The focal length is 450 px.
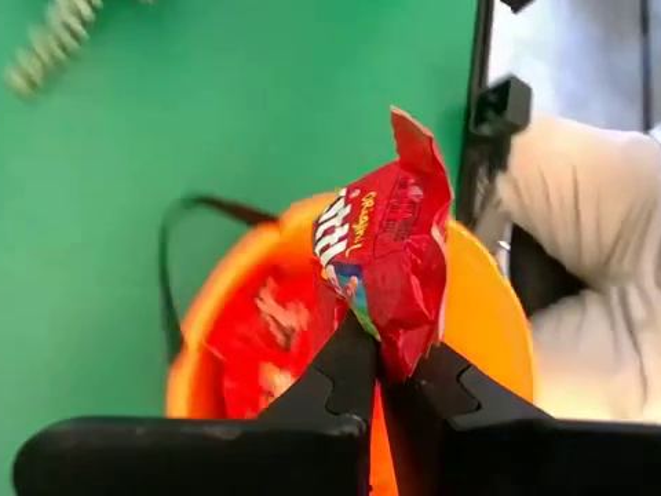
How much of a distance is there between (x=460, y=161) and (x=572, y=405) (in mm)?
474

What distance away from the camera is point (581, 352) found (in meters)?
0.692

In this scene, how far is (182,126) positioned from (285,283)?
0.426 ft

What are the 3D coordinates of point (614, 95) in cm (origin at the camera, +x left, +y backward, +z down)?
(-133.1, -211.7, -71.3)

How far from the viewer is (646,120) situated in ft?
7.203

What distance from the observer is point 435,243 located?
82 millimetres

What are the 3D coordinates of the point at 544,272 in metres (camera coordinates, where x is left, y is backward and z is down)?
(-0.404, -0.852, 0.046)

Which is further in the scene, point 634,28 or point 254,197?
point 634,28

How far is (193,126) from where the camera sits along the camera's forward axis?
30.8 centimetres

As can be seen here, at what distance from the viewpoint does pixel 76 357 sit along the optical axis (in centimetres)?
25.3

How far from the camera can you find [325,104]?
36.0 centimetres

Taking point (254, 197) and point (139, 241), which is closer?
point (139, 241)

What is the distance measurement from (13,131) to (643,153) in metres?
0.852

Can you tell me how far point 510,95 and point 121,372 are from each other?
36.8 cm

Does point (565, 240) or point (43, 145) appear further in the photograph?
point (565, 240)

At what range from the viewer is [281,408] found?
6.1 cm

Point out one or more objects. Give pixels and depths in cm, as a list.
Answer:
- shiny red candy packet [384,248]: 8.6 cm

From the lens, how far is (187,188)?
0.299m
